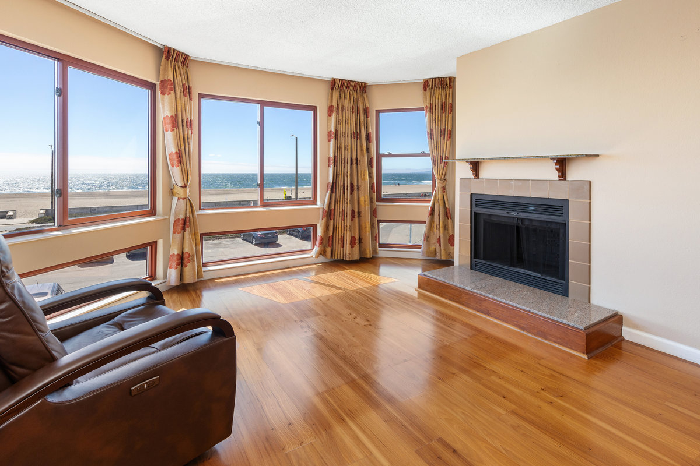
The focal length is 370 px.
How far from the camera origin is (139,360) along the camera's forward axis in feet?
4.54

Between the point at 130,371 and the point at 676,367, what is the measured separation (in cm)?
314

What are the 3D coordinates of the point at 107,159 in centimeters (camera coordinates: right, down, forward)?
(-232, -71, 350)

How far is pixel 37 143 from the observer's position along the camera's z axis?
2.87m

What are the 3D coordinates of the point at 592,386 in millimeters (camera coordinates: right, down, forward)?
(1440, 913, 2174)

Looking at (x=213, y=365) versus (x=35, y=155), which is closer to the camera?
(x=213, y=365)

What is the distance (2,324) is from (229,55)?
379 centimetres

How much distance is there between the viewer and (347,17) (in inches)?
124

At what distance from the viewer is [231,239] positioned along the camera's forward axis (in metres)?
5.17

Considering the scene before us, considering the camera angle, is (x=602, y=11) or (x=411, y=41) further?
(x=411, y=41)

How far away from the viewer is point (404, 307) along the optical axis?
3531 millimetres

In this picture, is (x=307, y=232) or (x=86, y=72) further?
(x=307, y=232)

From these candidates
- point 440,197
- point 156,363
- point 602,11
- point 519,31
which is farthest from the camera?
point 440,197

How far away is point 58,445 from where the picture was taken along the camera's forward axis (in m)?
1.14

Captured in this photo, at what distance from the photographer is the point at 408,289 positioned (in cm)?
406

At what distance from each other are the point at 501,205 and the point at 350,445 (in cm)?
287

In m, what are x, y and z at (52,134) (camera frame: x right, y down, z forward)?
(-2.43, -0.81, 2.98)

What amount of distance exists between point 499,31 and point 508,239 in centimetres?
199

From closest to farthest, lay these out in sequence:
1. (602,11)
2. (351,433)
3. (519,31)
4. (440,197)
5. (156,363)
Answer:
(156,363)
(351,433)
(602,11)
(519,31)
(440,197)

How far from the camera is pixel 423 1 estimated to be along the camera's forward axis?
287cm

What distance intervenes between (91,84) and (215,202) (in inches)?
68.7

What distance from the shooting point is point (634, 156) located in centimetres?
272

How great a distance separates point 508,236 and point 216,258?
3.53m
